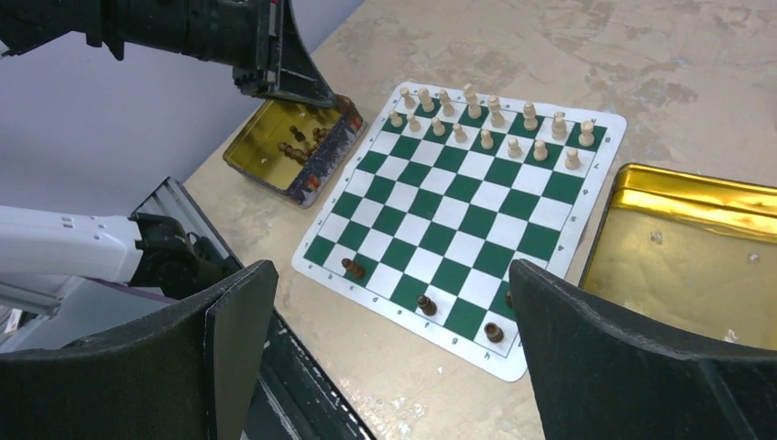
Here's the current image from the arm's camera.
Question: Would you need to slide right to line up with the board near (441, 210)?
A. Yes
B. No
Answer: A

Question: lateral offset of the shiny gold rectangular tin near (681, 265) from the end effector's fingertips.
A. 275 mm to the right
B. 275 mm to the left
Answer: A

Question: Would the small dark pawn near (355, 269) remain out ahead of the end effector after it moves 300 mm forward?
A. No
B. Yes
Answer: A

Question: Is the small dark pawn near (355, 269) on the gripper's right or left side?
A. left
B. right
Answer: A

